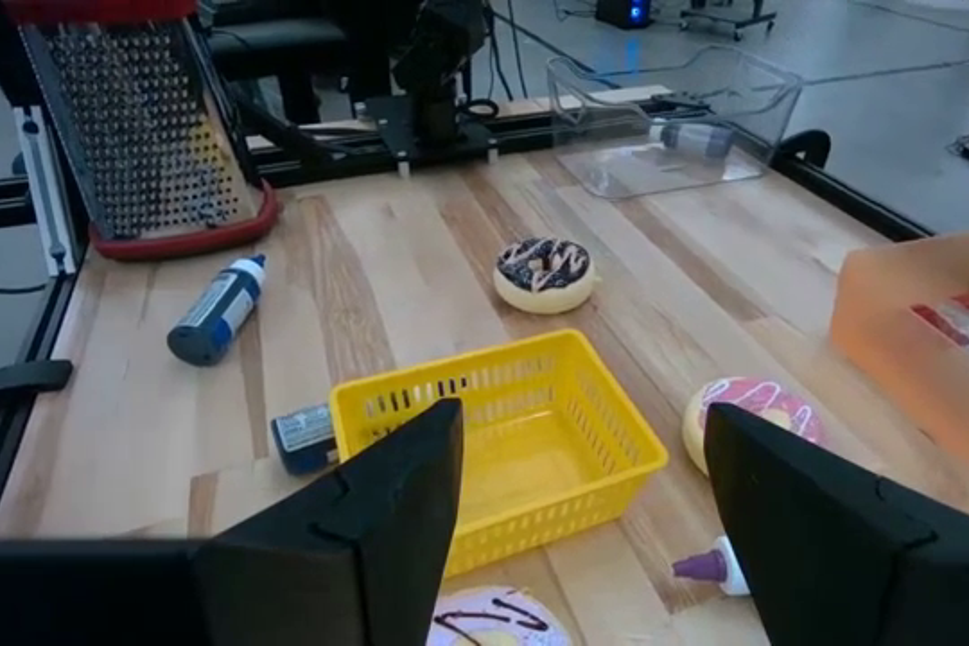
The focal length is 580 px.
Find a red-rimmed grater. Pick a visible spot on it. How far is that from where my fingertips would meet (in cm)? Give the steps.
Where the fingertips would meet: pixel (587, 425), depth ≈ 10.9 cm
Red-rimmed grater: pixel (137, 126), depth ≈ 48.2 cm
Forward = object depth - fingertip depth = 48.2 - 10.9 = 37.3 cm
Right of the fingertips ≈ -33.9 cm
Down from the fingertips ≈ -18.5 cm
Straight-line distance = √(forward² + right² + down²) = √(37.3² + (-33.9)² + (-18.5)²) = 53.7 cm
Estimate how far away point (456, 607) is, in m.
0.259
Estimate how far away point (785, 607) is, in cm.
7.9
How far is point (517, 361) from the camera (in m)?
0.360
